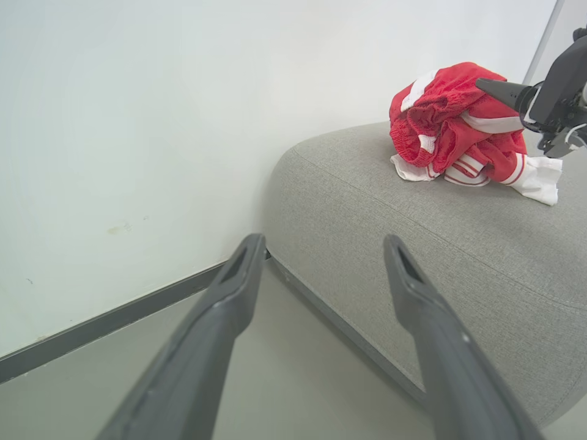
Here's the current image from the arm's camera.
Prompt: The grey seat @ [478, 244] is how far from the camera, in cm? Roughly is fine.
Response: The depth is 34 centimeters.

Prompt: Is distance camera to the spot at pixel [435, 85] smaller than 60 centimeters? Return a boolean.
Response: True

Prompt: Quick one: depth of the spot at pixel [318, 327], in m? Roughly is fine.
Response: Roughly 0.62 meters.

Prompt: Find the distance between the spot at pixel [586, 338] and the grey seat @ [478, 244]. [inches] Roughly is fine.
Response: About 6 inches.

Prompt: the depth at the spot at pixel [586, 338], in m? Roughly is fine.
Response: I'd say 0.28 meters.

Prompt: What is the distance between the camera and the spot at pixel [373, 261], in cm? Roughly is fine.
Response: The camera is 42 centimeters from the spot at pixel [373, 261].

